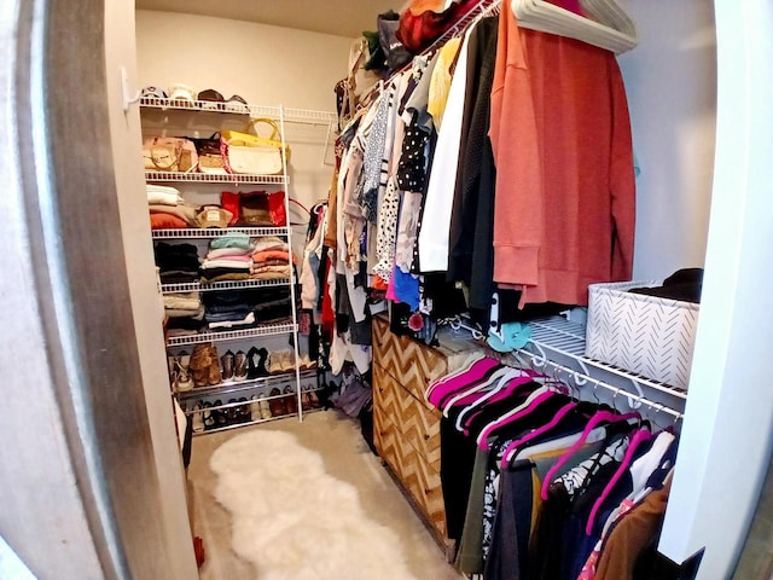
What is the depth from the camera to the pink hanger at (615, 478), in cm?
84.6
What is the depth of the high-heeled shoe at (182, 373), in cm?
231.6
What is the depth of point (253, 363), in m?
2.629
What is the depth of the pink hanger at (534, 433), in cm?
103.3
